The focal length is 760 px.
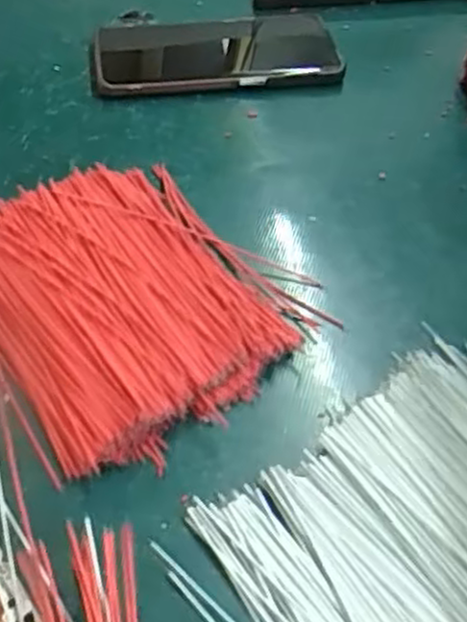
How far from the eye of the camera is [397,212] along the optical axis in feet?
1.395

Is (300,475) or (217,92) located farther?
(217,92)

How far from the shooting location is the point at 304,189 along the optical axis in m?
0.430

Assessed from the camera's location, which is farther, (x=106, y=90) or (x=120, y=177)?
(x=106, y=90)

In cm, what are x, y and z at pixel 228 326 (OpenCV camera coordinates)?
(-0.3, 0.6, 34.8)

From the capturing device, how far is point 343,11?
0.560 metres

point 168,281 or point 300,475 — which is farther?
point 168,281

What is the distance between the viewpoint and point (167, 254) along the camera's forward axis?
0.367 m

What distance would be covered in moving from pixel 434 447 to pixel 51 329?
0.546 ft

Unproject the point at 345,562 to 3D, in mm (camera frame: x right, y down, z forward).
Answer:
(39, 88, 293)

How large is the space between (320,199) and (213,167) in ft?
0.214

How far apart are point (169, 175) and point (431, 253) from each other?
0.148 m

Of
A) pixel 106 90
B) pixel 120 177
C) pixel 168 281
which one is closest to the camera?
pixel 168 281

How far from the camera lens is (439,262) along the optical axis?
1.321ft

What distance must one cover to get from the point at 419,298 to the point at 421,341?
29 mm

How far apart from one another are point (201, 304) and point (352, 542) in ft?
0.387

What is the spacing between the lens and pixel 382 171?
44.1cm

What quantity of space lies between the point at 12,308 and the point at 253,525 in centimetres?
14.3

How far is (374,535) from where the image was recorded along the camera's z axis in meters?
0.295

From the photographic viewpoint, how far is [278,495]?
307mm

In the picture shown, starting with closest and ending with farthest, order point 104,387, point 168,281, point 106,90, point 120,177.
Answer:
point 104,387 → point 168,281 → point 120,177 → point 106,90

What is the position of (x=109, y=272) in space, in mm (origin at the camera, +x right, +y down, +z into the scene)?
(-59, -18, 352)

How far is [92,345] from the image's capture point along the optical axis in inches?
12.98
